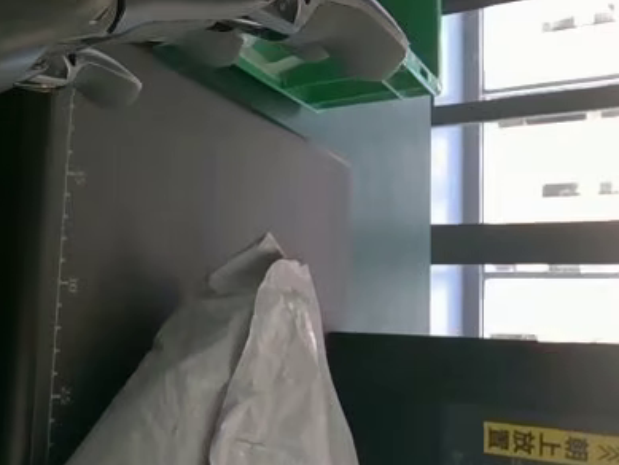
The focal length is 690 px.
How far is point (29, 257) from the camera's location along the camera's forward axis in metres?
0.252

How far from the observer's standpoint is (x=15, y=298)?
0.817 ft

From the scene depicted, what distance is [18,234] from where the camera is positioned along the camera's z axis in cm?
25.2

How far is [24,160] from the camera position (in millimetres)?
255

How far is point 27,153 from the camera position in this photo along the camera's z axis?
256 mm
